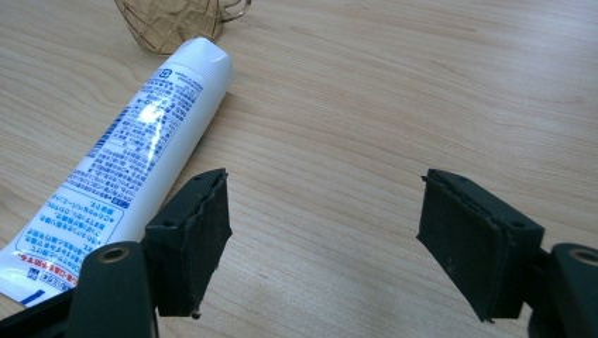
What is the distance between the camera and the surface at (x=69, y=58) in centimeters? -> 23.6
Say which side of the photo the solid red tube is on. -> The tube is white and blue, on the left.
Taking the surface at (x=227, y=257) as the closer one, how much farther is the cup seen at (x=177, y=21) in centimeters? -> 7.8
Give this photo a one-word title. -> Tabletop
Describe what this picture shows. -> A white tube with blue printed text lies on a light wood-grain surface near a brown patterned object, with two black gripper fingers in the foreground.
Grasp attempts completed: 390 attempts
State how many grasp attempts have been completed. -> 390 attempts
